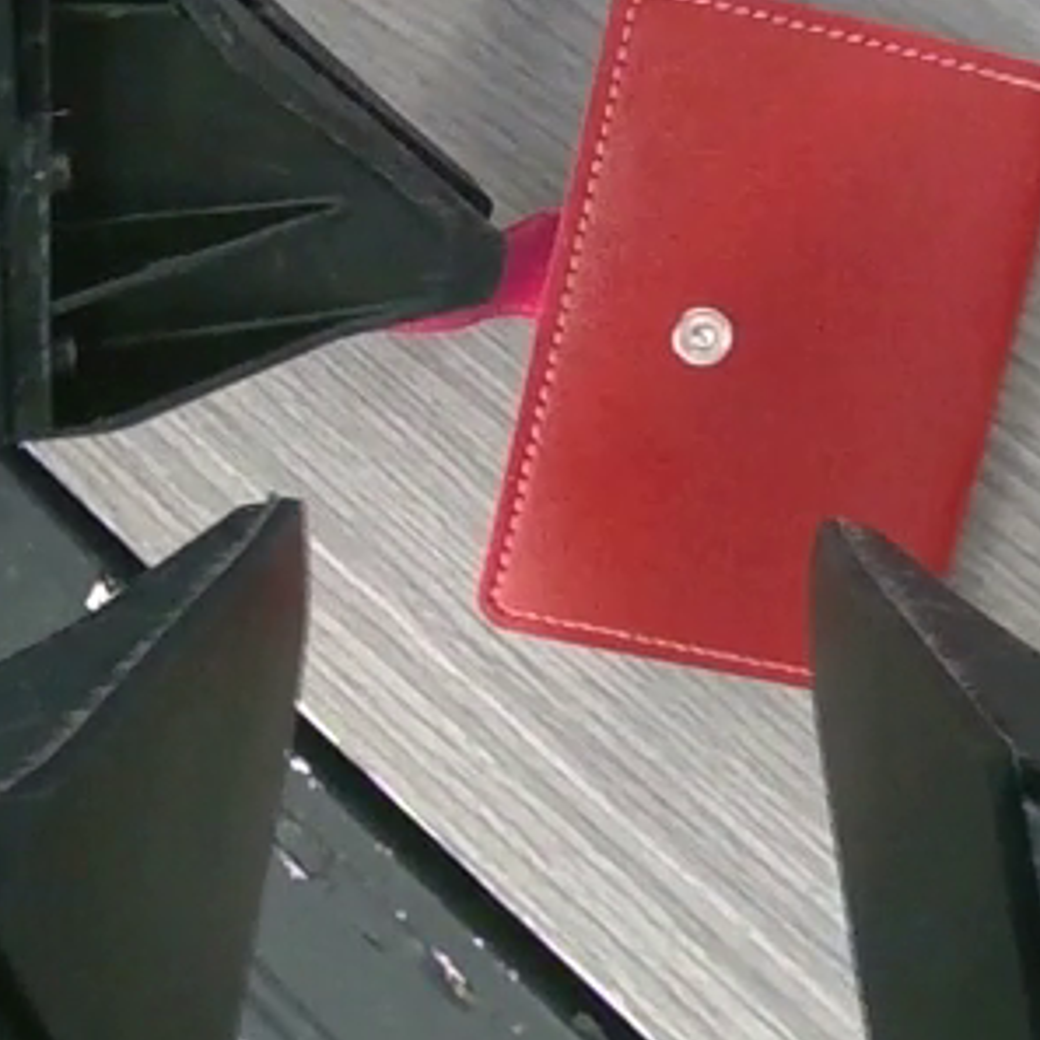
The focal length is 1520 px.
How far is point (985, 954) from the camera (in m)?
0.09
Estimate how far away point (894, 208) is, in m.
0.24
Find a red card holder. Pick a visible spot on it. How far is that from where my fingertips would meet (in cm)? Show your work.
Where the fingertips would meet: at (541, 552), depth: about 14.9 cm
Red card holder: at (817, 173), depth: about 23.4 cm
Ahead = object depth - fingertip depth = 23.4 - 14.9 = 8.5 cm
Right of the fingertips: about 4.1 cm
Down from the fingertips: about -4.9 cm
Total distance = sqrt(ahead^2 + right^2 + down^2) = sqrt(8.5^2 + 4.1^2 + (-4.9)^2) = 10.6 cm
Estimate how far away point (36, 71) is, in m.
0.17
